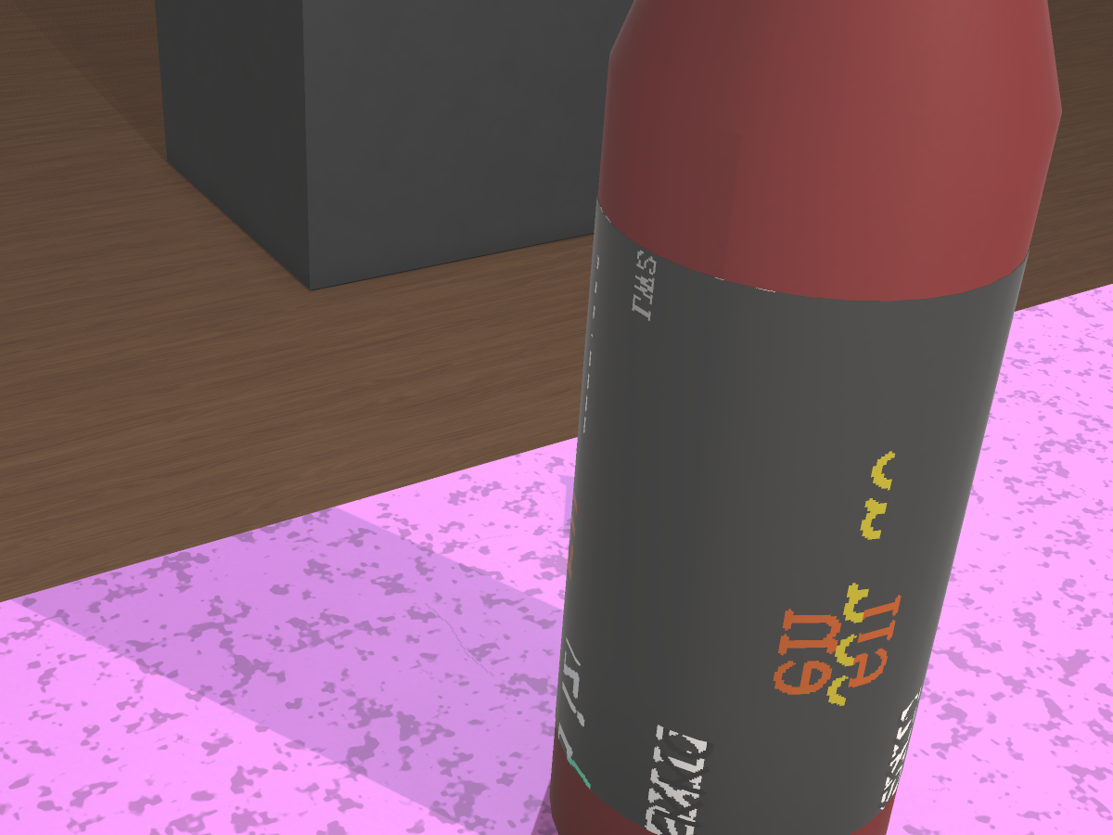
Operator: What depth does the camera see point (992, 445) at?
A. 448 mm
B. 205 mm
C. 303 mm
D. 139 mm
Robot: C
Operator: Find the depth of point (773, 603).
A. 333 mm
B. 161 mm
C. 78 mm
D. 38 mm
Robot: B
Operator: Which one is closer up, point (1059, 738) or point (1044, 285)?
A. point (1044, 285)
B. point (1059, 738)
Robot: B
Operator: Which is further into the scene, point (792, 833) or point (949, 627)?
A. point (792, 833)
B. point (949, 627)
Robot: B
Operator: For this image, is point (1097, 764) less than 330 mm away from the camera?
A. No
B. Yes
Robot: B
